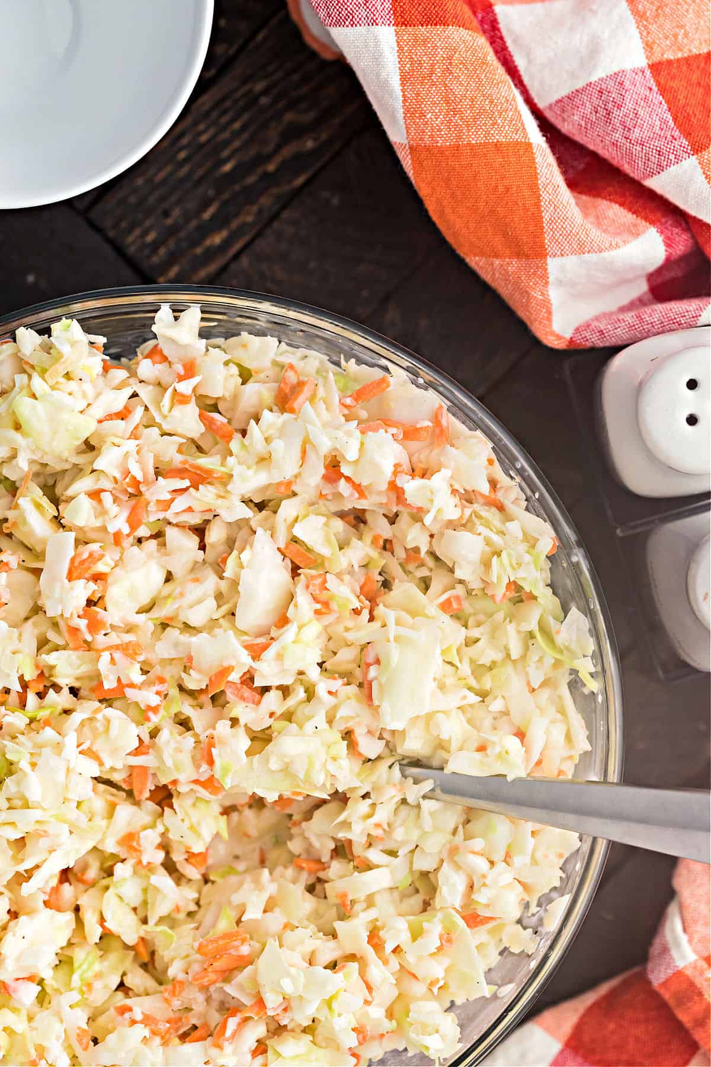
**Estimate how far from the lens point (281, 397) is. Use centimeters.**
Approx. 43.7 centimeters.

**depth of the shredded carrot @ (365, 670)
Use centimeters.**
Approx. 43.5 centimeters.

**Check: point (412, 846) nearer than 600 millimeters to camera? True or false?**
True.

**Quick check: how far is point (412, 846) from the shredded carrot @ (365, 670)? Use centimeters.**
Approx. 5.9 centimeters.

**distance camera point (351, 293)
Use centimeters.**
Approx. 50.8 centimeters.

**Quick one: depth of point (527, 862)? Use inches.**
Approx. 17.4 inches.

